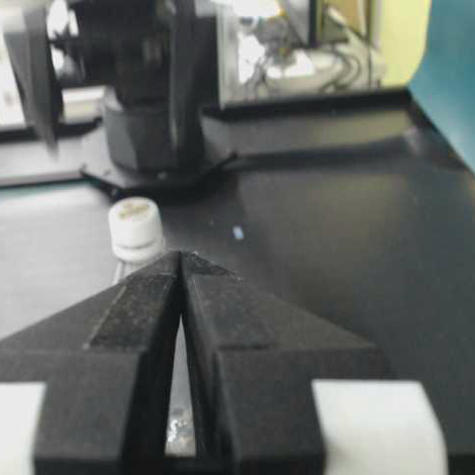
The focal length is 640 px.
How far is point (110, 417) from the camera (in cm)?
7.8
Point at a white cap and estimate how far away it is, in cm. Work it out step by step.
Position in the image: (134, 217)
Opposite edges: (132, 198), (140, 262)
Size in pixels = √((140 − 132)² + (262 − 198)²) = 64 px
Physical size ≈ 4.0 cm
Distance = focal length × physical size ÷ size in pixels = 640 × 4.0 ÷ 64 = 40.0 cm
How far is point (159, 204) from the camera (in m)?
0.779
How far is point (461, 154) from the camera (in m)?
0.769
